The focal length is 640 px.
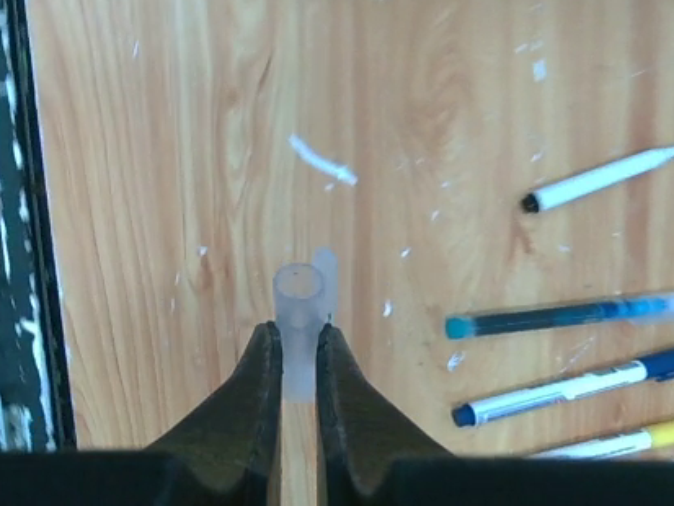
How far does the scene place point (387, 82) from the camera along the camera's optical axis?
268mm

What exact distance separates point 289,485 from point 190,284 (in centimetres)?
10.4

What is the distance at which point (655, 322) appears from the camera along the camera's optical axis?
32.4cm

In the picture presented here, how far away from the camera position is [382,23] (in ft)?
0.86

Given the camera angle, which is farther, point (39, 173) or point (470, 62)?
point (470, 62)

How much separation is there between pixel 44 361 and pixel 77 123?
96 mm

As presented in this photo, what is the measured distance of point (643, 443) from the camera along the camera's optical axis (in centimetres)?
32.3

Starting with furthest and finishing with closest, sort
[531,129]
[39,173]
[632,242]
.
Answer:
[632,242], [531,129], [39,173]

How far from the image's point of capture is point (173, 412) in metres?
0.27

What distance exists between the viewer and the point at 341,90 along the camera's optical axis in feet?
0.86

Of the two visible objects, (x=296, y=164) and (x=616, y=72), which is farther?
(x=616, y=72)

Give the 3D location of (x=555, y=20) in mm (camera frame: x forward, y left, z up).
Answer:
(283, -96, 103)

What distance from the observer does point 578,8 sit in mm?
286

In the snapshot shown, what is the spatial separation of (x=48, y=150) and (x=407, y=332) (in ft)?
0.55

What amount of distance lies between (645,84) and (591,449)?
0.581 feet

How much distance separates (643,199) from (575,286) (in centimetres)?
5.3

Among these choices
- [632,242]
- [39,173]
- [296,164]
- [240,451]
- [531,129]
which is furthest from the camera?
[632,242]

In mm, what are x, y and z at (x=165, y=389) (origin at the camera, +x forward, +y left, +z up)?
(263, 72, -57)

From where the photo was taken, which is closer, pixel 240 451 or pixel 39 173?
pixel 240 451

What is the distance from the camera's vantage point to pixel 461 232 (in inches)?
11.33

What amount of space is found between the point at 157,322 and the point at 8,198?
7.5cm

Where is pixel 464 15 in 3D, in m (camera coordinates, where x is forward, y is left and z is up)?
(0.272, -0.054, 0.101)

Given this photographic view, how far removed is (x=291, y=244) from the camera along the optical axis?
0.878ft
